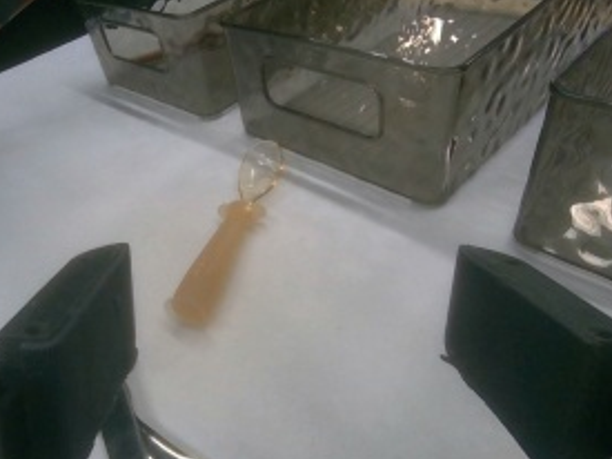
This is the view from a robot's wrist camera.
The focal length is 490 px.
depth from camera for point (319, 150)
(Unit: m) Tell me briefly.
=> Seen from the camera, point (319, 150) lies at a depth of 0.293m.
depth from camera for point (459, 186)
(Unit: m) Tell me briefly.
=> Seen from the camera, point (459, 186) lies at a depth of 0.271m.
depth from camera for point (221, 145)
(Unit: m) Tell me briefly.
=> Seen from the camera, point (221, 145) lies at a depth of 0.329m.
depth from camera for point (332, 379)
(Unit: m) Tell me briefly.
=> Seen from the camera, point (332, 379) lies at a depth of 0.194m.
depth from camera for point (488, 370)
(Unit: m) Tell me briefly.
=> Seen from the camera, point (488, 370) lies at a depth of 0.091m.
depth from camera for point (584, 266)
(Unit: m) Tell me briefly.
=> Seen from the camera, point (584, 266) lies at a depth of 0.220m.
